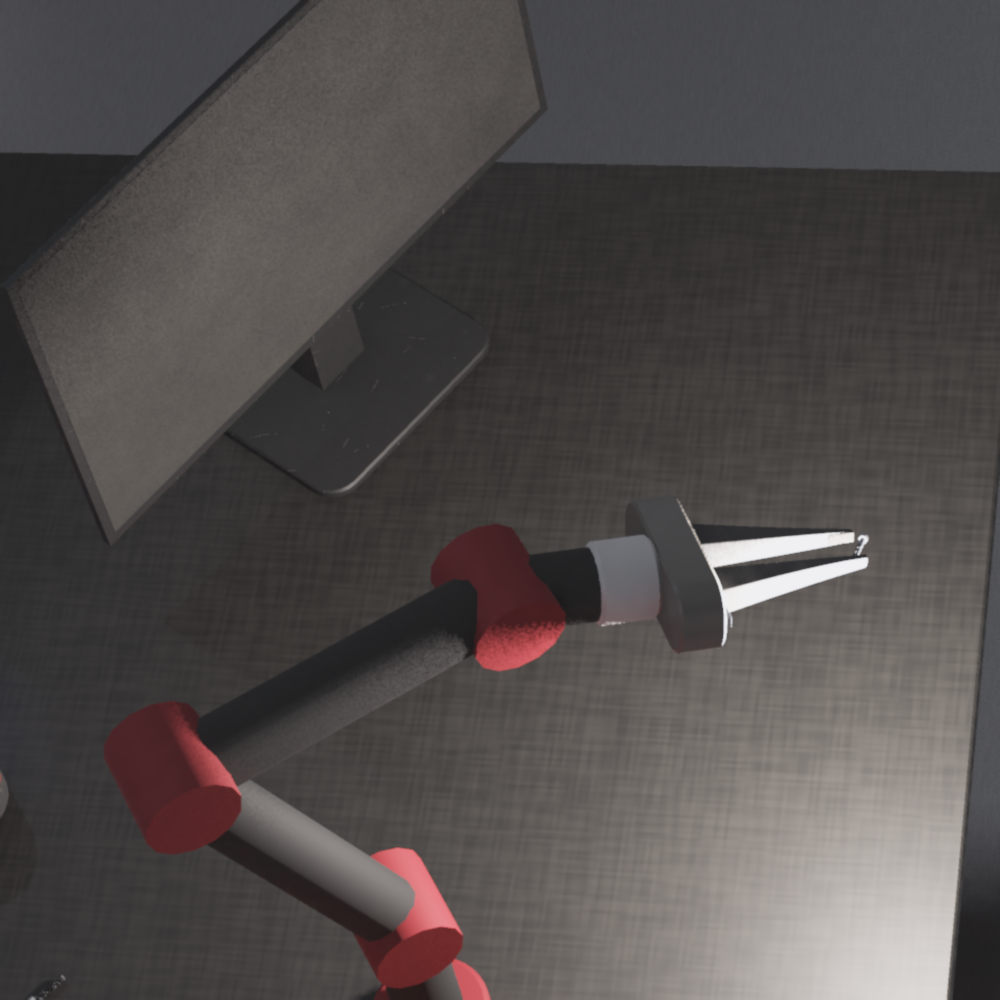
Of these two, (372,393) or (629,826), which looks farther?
(372,393)

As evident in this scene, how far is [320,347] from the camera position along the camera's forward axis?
136.81 inches

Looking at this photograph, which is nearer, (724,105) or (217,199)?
(217,199)

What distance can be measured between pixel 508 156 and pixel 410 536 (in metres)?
1.155

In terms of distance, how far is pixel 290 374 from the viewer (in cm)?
352.9

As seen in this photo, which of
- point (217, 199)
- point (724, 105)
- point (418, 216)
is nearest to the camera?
point (217, 199)

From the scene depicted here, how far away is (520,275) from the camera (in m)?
3.568

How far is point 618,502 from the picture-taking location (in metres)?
3.411

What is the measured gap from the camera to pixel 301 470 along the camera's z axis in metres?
3.467

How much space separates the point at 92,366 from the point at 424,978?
578 millimetres

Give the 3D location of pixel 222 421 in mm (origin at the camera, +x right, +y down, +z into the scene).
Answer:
(-237, -67, 3392)

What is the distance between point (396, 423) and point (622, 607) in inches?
26.53

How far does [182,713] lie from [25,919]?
59.0 centimetres

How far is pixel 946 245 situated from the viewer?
3516 mm

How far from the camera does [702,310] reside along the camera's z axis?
3.515 meters

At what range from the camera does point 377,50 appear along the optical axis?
329.8cm

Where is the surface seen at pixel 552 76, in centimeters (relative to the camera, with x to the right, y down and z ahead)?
(6.0, -48.6, 455.3)
